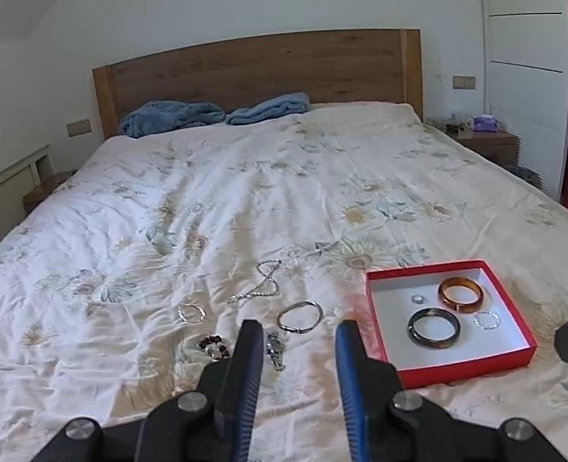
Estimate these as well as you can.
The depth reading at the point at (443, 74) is 1994 millimeters.
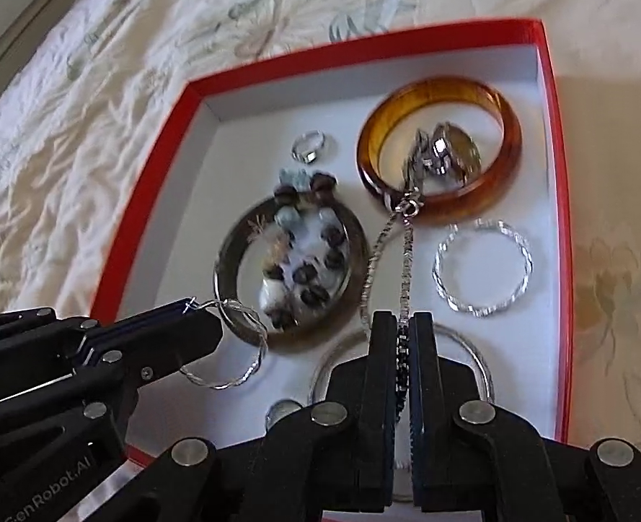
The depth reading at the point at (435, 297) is 167 millimeters.
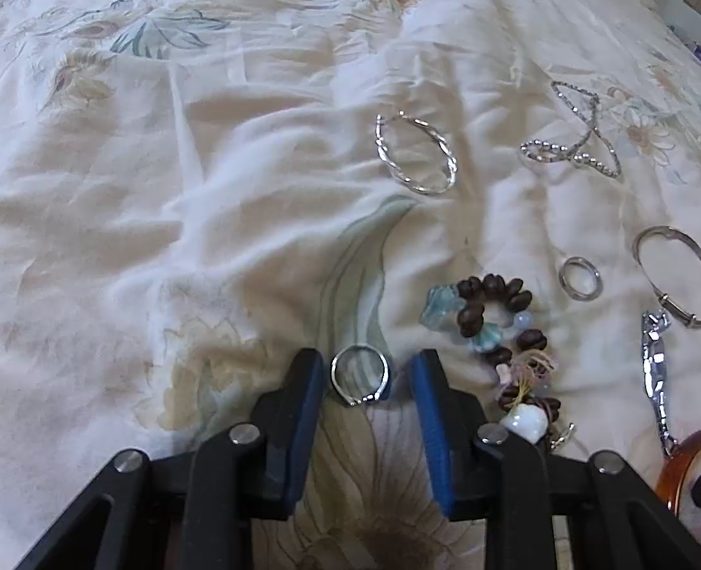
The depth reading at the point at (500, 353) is 127 millimeters.
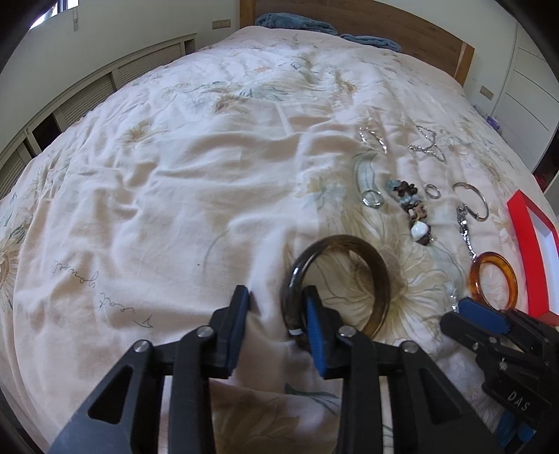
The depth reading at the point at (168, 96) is 306 millimeters.
